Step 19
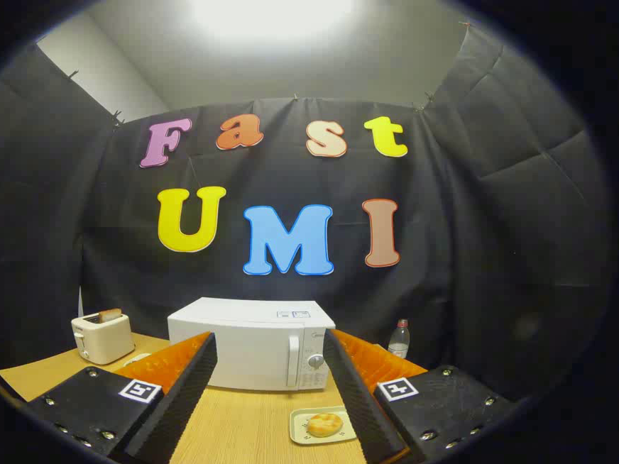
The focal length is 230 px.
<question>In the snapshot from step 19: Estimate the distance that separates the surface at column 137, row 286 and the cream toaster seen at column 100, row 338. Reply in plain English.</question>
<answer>They're about 408 mm apart.</answer>
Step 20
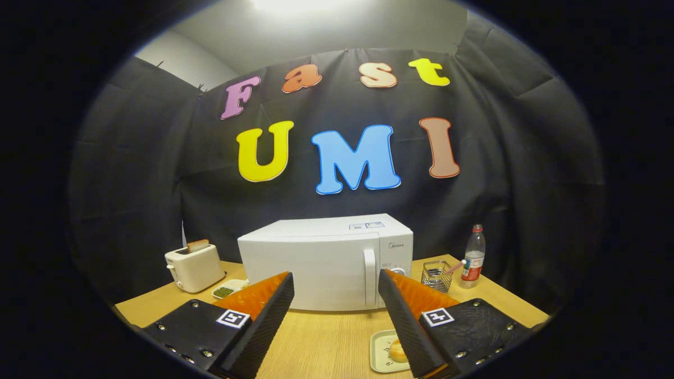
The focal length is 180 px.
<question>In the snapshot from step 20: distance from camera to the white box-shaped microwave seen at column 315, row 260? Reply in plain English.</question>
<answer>I'd estimate 354 mm.</answer>
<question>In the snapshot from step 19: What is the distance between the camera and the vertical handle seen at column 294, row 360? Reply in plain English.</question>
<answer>Estimated at 452 mm.</answer>
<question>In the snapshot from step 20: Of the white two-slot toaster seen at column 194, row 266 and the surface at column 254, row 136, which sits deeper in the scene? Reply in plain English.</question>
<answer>I think the surface at column 254, row 136.</answer>
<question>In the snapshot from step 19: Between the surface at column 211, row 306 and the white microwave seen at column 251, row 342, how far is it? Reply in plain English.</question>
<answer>roughly 216 mm</answer>
